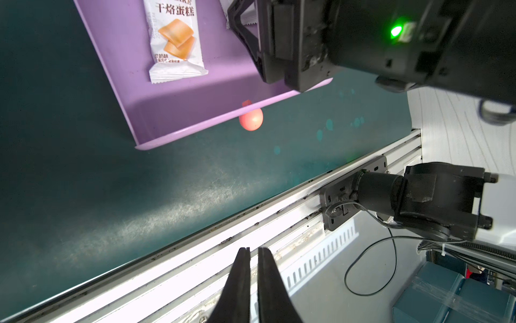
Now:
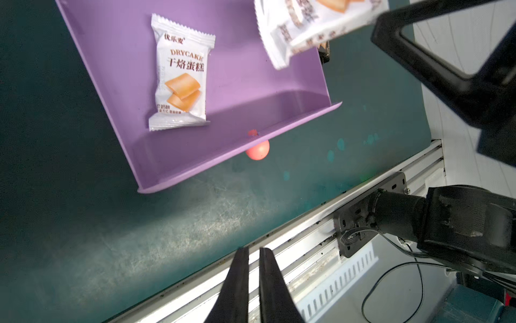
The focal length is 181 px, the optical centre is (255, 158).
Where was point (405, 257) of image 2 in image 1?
[383, 231]
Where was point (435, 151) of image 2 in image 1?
[414, 140]
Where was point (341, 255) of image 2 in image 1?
[325, 229]
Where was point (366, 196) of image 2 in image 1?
[351, 175]
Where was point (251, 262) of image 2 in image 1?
[241, 230]
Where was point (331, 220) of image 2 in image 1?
[317, 196]
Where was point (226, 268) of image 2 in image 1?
[218, 234]
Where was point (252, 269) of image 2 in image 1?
[242, 236]
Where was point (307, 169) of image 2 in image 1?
[297, 146]
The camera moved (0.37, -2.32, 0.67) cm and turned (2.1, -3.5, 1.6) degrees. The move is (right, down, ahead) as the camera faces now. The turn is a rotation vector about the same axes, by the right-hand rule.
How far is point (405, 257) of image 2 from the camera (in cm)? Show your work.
Same point in image 1: (383, 231)
Lens distortion: small, but non-square pixels can throw off triangulation
Depth by eye ≈ 35.4 cm
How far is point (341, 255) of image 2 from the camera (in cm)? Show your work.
Same point in image 1: (325, 229)
Lens distortion: small, but non-square pixels can throw off triangulation
Depth by eye ≈ 27.7 cm
